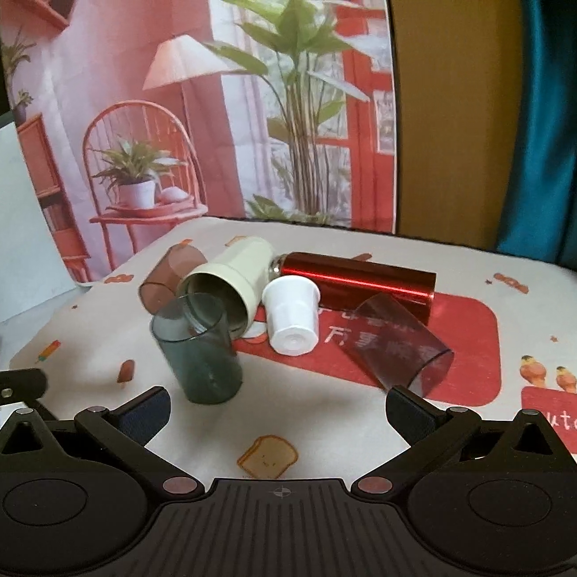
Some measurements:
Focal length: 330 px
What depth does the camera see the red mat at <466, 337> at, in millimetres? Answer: I'd estimate 338mm.
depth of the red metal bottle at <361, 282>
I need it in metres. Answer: It's about 0.360m away.
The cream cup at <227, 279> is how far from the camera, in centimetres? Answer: The camera is 33.0cm from the cream cup at <227, 279>.
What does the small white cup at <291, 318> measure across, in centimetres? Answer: 5.4cm
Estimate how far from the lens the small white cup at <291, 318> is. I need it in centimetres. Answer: About 32.6cm.
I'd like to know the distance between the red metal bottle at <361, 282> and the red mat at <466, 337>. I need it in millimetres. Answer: I'd say 140mm.
